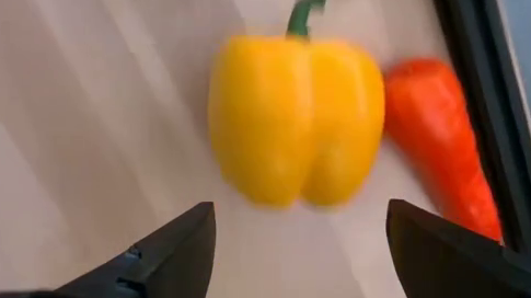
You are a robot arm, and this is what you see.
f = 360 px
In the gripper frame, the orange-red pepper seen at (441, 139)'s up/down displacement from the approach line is 7mm up.
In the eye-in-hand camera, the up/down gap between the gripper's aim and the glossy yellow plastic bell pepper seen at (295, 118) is 26mm up.
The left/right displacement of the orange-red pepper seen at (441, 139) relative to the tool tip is 76mm right.
